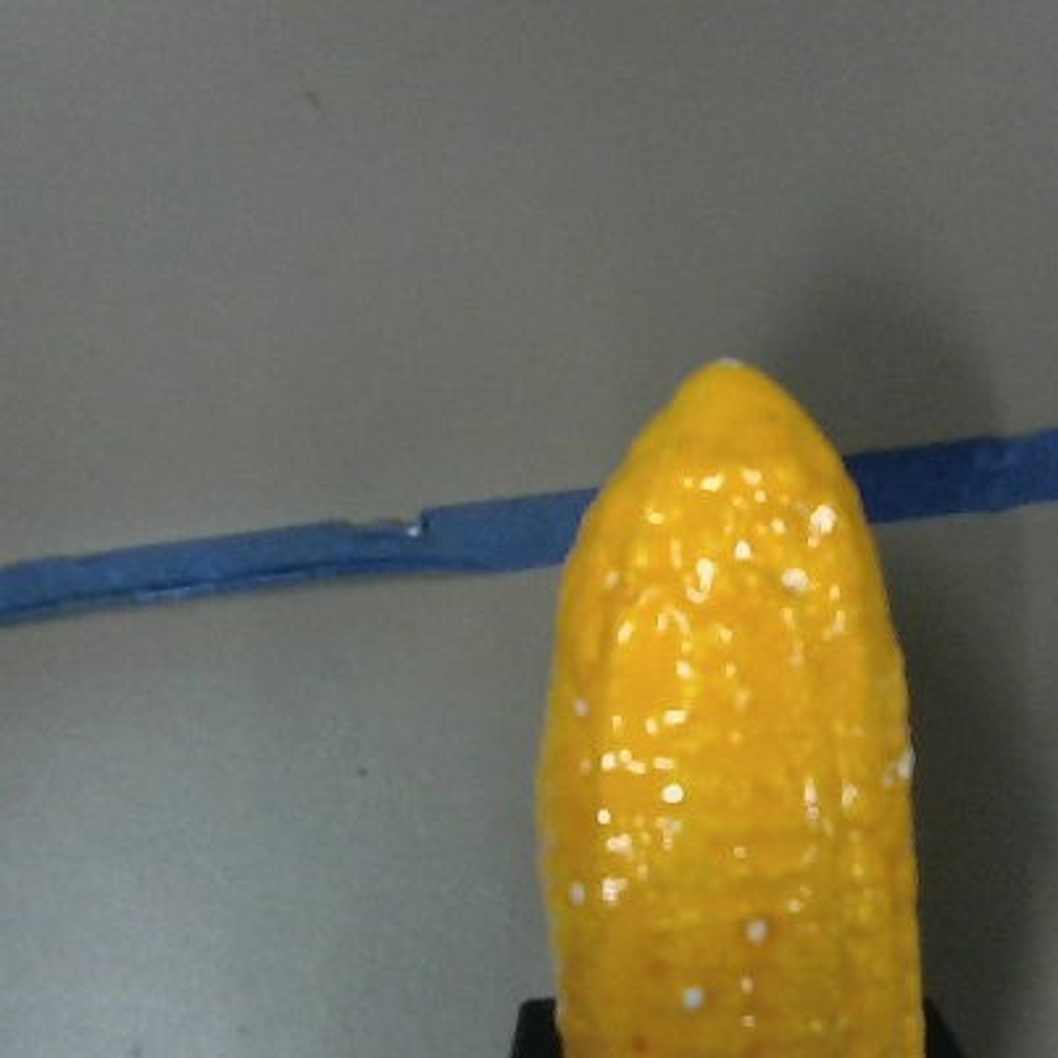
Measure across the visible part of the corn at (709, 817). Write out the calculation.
Real size: about 4.1 cm
Edges: (540, 825), (911, 808)
Size in pixels = sqrt((911 - 540)^2 + (825 - 808)^2) = 371 px
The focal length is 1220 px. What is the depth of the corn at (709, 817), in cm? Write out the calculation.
Distance from the camera = focal length * real size / size in pixels = 1220 * 4.1 / 371 = 13.5 cm
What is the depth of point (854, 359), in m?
0.166
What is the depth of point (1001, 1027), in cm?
17.7
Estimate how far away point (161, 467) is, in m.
0.166
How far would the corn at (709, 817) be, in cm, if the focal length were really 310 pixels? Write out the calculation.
Distance from the camera = focal length * real size / size in pixels = 310 * 4.1 / 371 = 3.4 cm
